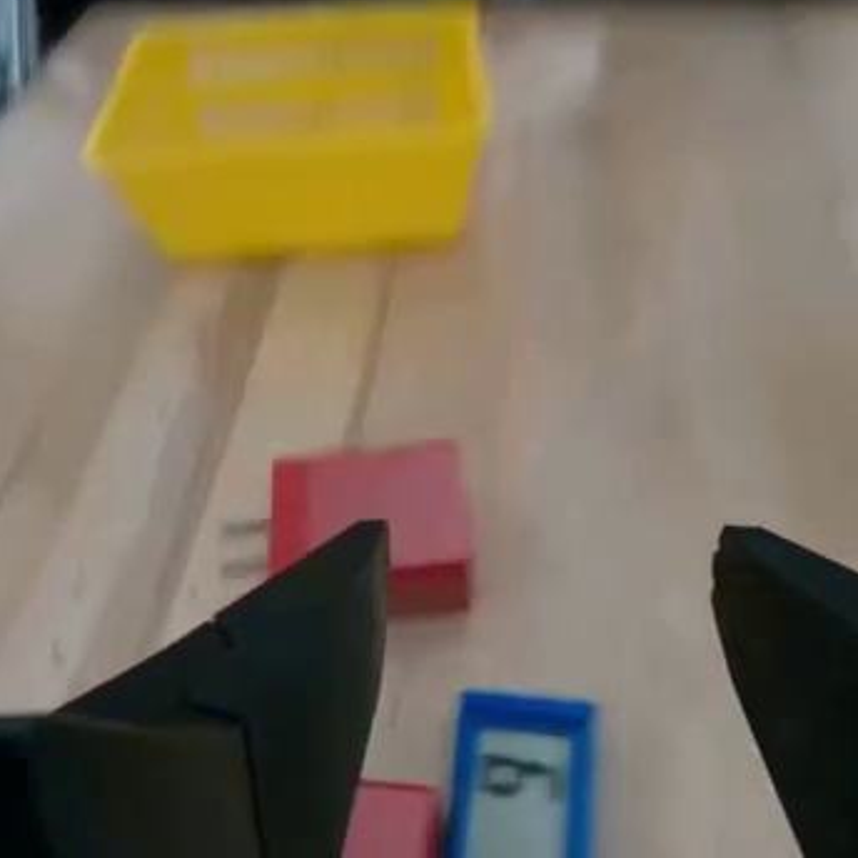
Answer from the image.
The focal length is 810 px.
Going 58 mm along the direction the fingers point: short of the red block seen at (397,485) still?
yes

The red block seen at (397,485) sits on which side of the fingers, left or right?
left

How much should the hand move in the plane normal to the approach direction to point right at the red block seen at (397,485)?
32 mm left, then 44 mm down

